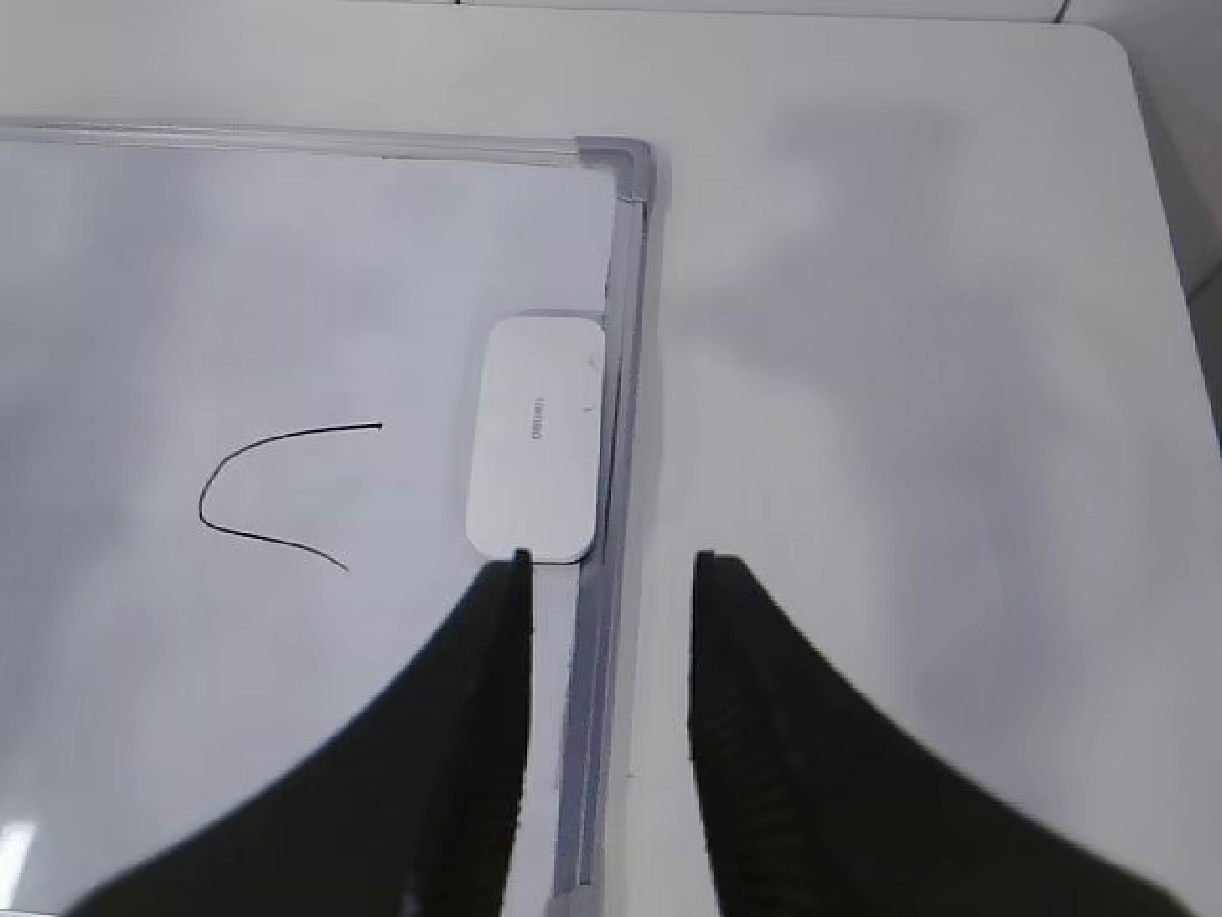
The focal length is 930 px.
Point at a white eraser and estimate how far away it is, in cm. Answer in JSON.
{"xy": [531, 491], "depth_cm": 44.1}
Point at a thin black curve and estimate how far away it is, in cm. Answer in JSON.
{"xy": [350, 428], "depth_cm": 49.1}
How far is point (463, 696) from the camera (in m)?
0.09
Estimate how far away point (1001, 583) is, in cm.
45.7
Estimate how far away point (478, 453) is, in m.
0.45
